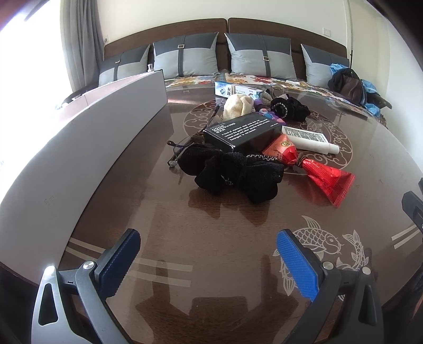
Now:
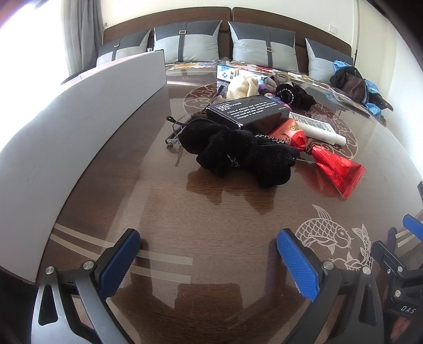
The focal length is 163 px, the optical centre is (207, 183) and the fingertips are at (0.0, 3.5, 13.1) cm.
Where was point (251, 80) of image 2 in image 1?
[244, 99]
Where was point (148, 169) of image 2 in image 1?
[154, 189]
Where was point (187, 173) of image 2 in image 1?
[188, 192]
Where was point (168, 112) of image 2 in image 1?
[170, 132]
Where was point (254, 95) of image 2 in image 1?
[248, 113]
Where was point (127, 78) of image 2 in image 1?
[128, 102]
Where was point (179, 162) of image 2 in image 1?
[181, 181]
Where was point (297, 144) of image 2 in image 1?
[287, 159]
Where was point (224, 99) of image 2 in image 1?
[221, 118]
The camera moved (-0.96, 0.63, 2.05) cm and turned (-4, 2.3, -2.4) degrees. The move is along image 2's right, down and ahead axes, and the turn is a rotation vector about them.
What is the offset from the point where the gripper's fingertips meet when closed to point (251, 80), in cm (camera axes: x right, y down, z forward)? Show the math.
Match in image 1: (244, 99)
Lens distortion: too large to triangulate
Depth ≈ 20.1 cm
Right of the camera ≈ 6.6 cm
Down from the camera ≈ -15.4 cm
Offset = (right, down, depth) - fingertips = (6.6, -15.4, 20.1) - (0.0, 3.5, 13.1) = (6.6, -18.9, 7.0) cm
If I closed now, would that point be between the fingertips? no
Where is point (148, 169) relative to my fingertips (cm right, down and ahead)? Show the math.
Match in image 1: (154, 189)
Lens distortion: small
Corrected for the turn = (154, 189) rotated by (4, -2.3, 2.4) degrees = (147, 175)
Parallax in y = 175 - 169 = 6 px, too small to triangulate
Depth ≈ 16.1 cm
Right of the camera ≈ -6.0 cm
Down from the camera ≈ -1.5 cm
Offset = (right, down, depth) - fingertips = (-6.0, -1.5, 16.1) - (0.0, 3.5, 13.1) = (-6.0, -5.0, 3.0) cm
If I closed now, would that point be between the fingertips? no
